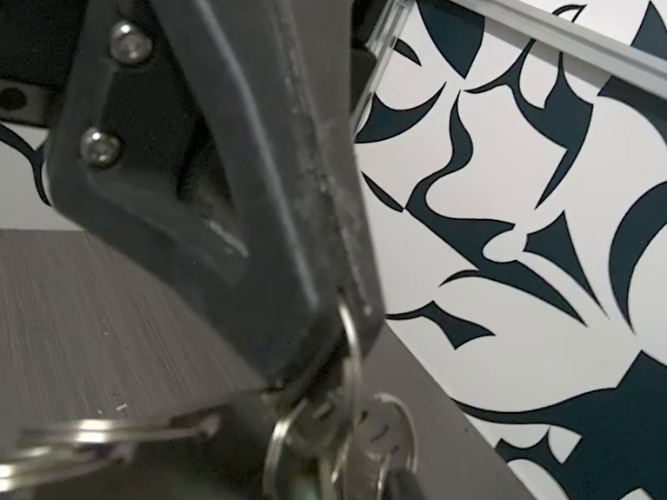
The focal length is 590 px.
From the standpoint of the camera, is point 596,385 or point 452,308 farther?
point 452,308

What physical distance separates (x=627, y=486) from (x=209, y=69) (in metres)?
0.645

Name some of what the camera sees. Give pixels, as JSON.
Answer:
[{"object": "small silvery key", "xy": [384, 436]}]

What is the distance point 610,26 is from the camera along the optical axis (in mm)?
598

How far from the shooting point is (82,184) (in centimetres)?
11.2

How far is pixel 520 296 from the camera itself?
26.98 inches

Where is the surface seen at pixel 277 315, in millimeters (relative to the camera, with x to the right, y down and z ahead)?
(-7, 7, 77)

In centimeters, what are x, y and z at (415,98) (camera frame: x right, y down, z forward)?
(11.4, -20.3, 80.4)

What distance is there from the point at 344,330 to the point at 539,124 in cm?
65.2

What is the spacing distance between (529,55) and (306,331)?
2.245 ft

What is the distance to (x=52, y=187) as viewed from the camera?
11.9cm

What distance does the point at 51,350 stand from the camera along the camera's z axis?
1.693 feet

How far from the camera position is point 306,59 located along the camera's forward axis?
0.303 feet

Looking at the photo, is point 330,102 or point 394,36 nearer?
point 330,102

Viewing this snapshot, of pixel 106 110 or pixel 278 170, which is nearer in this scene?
pixel 278 170

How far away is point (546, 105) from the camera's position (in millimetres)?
659

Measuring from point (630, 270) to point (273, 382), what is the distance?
0.602m

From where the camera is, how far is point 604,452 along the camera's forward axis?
61.7 centimetres
